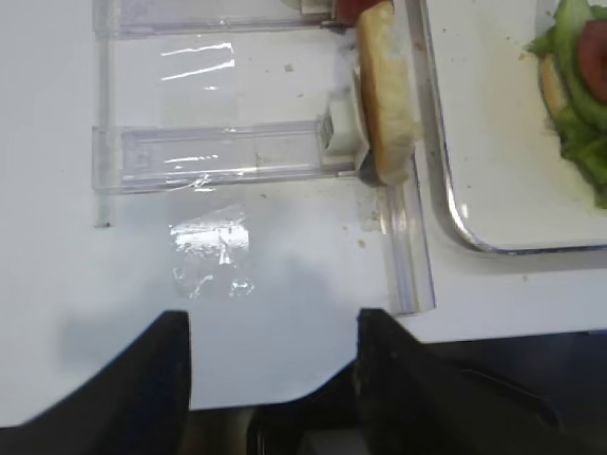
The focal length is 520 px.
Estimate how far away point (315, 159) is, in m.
0.31
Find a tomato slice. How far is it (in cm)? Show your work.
Location: (589, 74)
Endpoints: (592, 21), (592, 94)
Span in the image = 94 - 21 = 73 px
Real span: about 4.4 cm
Distance = focal length * real span / span in the image = 520 * 4.4 / 73 = 31.3 cm
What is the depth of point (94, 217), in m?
0.30
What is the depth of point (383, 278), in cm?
29.8
